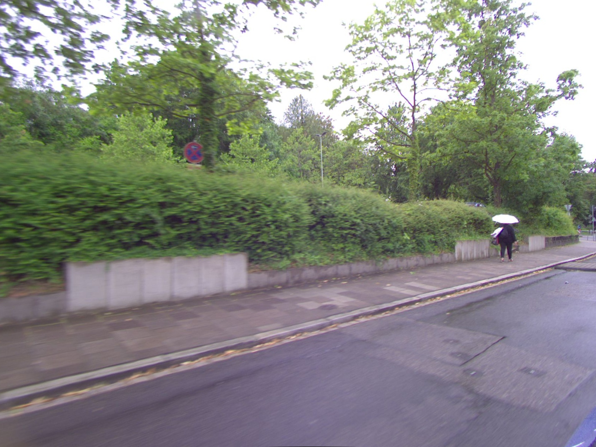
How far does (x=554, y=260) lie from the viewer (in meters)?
13.5

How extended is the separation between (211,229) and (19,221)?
9.30ft

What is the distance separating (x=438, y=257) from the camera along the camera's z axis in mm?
11995

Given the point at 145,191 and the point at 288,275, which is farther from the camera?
the point at 288,275

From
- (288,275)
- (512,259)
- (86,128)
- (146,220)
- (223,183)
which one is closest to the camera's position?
(146,220)

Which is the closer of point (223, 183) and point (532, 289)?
point (223, 183)

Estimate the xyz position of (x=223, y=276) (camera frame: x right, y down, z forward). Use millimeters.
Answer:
(-1388, 955, 6993)

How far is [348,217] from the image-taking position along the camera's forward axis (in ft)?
31.1

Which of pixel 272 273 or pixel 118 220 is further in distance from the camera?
pixel 272 273

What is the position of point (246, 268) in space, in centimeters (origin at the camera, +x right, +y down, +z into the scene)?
(-100, 84, 730)

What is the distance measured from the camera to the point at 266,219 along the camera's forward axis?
7.69 meters

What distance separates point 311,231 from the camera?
9.69 meters

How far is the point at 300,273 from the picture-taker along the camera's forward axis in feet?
26.8

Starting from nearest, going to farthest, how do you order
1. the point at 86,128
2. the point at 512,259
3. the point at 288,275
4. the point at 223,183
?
the point at 223,183, the point at 288,275, the point at 512,259, the point at 86,128

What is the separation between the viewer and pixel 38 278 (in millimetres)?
5522

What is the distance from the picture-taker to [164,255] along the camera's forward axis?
633 centimetres

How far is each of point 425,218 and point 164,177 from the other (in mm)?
8280

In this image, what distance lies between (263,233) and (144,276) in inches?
97.8

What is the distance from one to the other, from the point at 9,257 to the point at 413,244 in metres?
9.10

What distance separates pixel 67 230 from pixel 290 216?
405cm

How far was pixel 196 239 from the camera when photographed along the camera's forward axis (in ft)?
23.2

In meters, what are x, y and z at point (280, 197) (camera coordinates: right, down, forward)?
(-0.37, -0.55, 8.00)

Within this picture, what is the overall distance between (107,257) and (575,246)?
23.6 m
